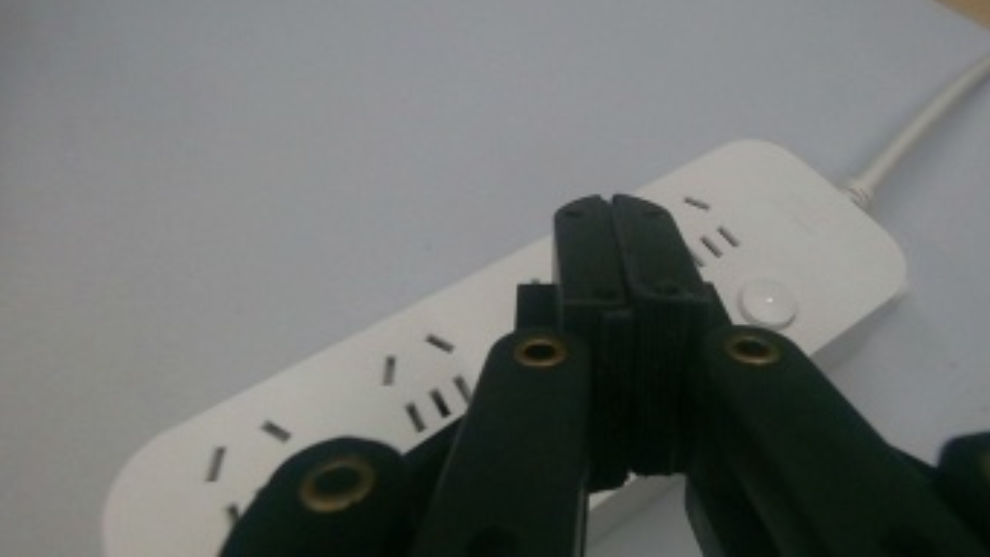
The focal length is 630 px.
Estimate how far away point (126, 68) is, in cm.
28.1
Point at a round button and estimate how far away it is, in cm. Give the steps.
Position in the image: (767, 300)
Edges: (738, 304), (796, 304)
Size in the image = 796 - 738 = 58 px
True size ~ 1.5 cm
Depth = focal length * true size / size in the image = 630 * 1.5 / 58 = 16.3 cm
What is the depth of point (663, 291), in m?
0.08
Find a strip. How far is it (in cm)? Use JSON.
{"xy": [361, 395], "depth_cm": 15.1}
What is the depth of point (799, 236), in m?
0.18
